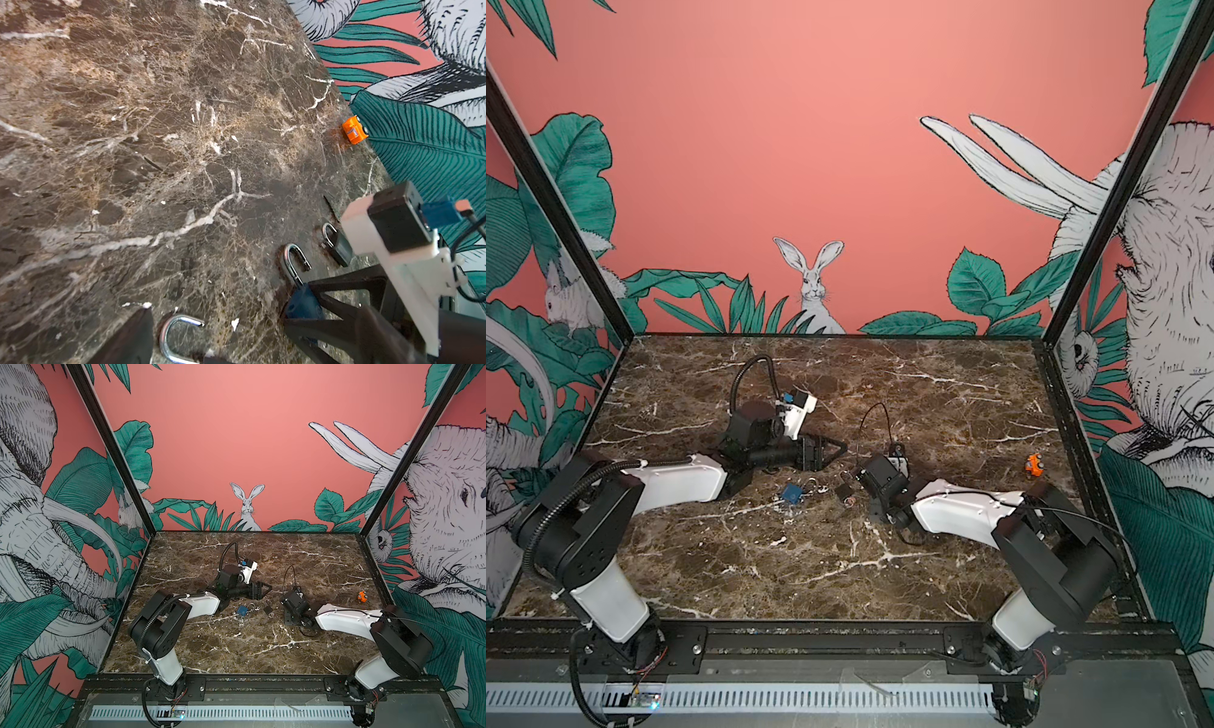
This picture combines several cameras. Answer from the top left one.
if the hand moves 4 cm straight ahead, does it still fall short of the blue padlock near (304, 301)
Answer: yes
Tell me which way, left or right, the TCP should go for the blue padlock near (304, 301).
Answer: Right, judging by the image.
